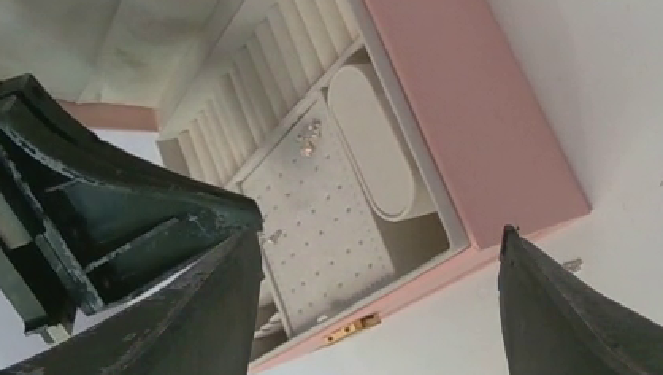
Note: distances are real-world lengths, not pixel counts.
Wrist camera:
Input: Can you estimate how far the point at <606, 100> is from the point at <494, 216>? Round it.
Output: 8 centimetres
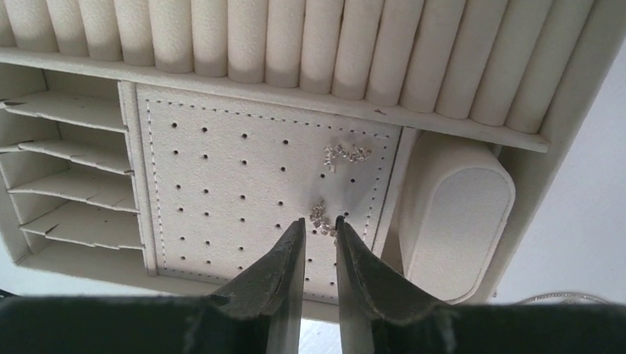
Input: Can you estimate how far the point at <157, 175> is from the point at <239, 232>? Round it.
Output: 4 centimetres
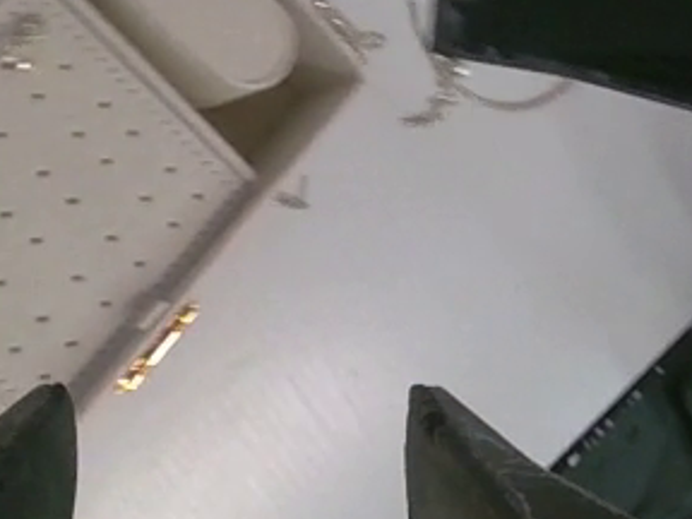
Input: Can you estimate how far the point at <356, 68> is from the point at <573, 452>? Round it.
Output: 25 centimetres
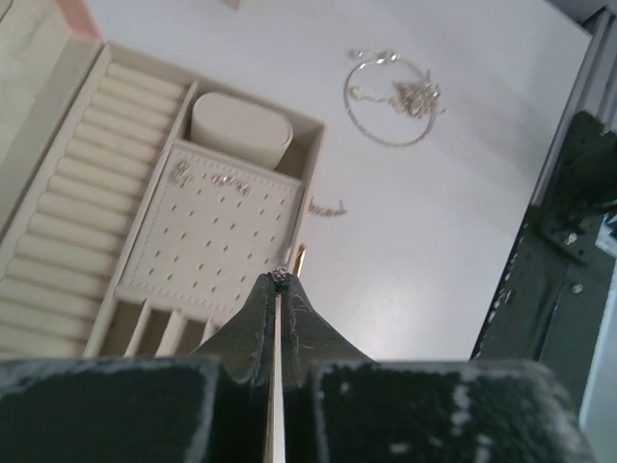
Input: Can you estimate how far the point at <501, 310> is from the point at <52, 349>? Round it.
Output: 39 centimetres
